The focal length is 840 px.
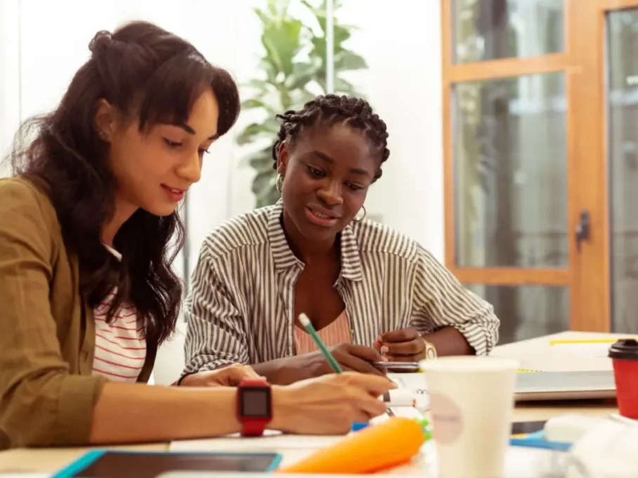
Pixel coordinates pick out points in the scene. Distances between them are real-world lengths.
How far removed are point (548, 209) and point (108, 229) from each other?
3.07m

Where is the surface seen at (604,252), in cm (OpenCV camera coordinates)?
(131, 6, 391)

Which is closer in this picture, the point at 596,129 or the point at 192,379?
the point at 192,379

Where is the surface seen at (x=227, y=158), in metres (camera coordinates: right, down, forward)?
(-0.48, -0.42, 4.39)

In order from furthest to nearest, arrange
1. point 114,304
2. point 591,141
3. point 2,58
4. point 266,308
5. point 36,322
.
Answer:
point 591,141 > point 2,58 > point 266,308 > point 114,304 > point 36,322

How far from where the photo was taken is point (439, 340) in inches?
73.6

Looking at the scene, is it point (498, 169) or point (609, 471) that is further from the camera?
point (498, 169)

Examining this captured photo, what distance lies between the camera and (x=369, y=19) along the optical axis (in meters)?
4.37

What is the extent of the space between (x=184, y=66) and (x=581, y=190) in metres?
3.00

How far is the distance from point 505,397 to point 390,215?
11.8 feet

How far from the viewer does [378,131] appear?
1.92 meters

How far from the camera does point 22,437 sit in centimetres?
105

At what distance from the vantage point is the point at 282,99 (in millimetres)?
4268

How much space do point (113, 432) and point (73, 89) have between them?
59 cm

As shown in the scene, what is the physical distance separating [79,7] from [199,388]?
295cm

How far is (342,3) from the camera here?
4342 mm

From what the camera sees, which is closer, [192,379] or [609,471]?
[609,471]

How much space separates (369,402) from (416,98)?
338 cm

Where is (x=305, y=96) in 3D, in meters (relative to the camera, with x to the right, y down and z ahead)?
(-0.07, -0.73, 4.31)

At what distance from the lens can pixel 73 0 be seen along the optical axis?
362 cm

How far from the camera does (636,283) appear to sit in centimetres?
391

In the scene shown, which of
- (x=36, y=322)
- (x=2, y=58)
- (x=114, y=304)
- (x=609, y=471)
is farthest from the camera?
(x=2, y=58)

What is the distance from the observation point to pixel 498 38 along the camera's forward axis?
4.21 m
